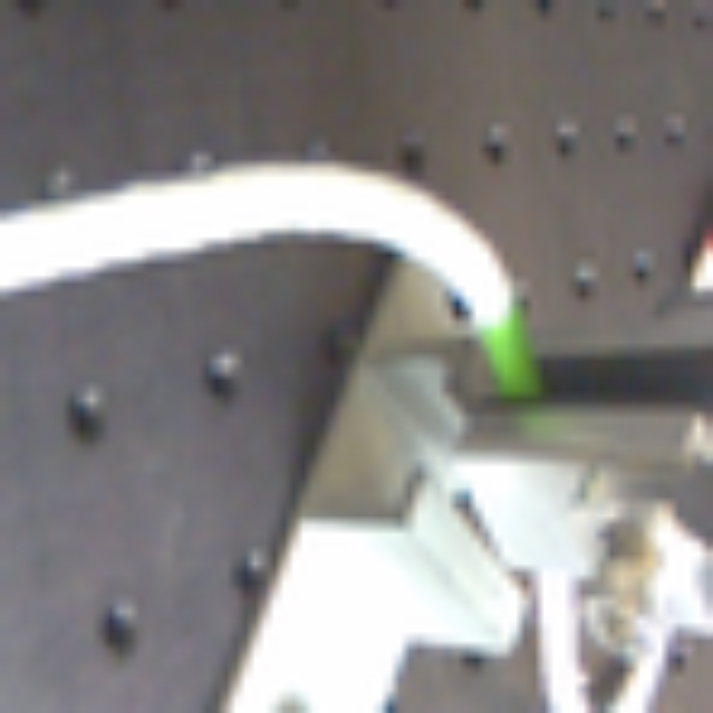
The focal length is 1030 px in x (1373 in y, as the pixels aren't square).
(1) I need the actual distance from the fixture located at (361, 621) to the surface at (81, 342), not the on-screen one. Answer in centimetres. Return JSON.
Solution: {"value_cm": 6.1}
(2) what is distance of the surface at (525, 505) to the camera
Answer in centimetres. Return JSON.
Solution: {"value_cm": 13.9}
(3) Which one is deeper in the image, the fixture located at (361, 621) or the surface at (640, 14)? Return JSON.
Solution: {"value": "surface at (640, 14)"}
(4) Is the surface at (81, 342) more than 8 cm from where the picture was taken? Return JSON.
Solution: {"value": true}
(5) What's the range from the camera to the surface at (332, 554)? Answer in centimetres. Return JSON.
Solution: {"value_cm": 16.9}
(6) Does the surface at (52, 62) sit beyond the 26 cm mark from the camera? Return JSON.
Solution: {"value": false}
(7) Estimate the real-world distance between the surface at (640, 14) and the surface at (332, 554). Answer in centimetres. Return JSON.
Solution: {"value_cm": 14.6}
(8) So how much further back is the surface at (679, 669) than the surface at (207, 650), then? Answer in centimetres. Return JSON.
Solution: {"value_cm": 9.2}
